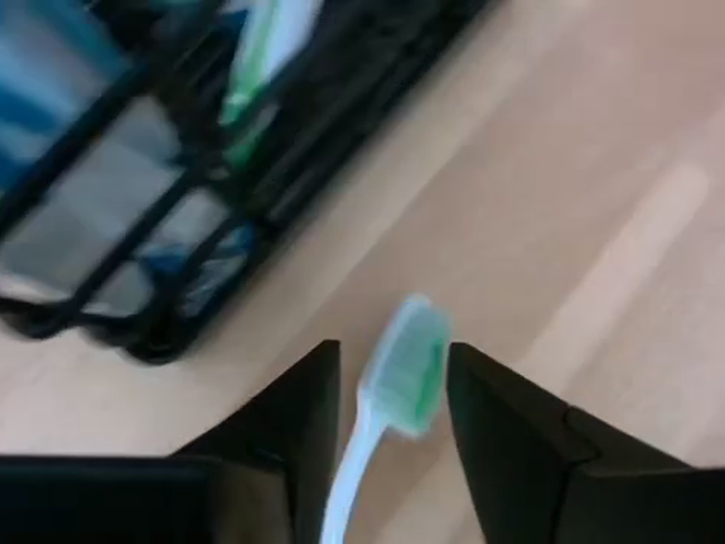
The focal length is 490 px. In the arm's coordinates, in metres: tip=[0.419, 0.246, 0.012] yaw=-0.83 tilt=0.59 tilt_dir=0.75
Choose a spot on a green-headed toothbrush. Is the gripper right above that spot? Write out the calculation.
Green-headed toothbrush: at (397, 384)
Spot straight below the gripper: (391, 362)
Error right in the picture ≈ 0.002 m
Error up in the picture ≈ -0.006 m
Picture right, in the arm's axes = (cos(yaw), sin(yaw)) = (cos(-0.83), sin(-0.83)) = (0.675, -0.738)
Picture up, in the arm's axes = (-sin(yaw), cos(yaw)) = (0.738, 0.675)
Move = error right × picture right + error up × picture up = 0.002 × (0.675, -0.738) + (-0.006) × (0.738, 0.675) = (-0.003, -0.006) m
Goal = tip + move = (0.419, 0.246) + (-0.003, -0.006) = (0.416, 0.240) m
Distance to move = √((-0.003)² + (-0.006)²) = 0.007 m
Lined up (within 0.02 m)? 0.007 < 0.02, so yes
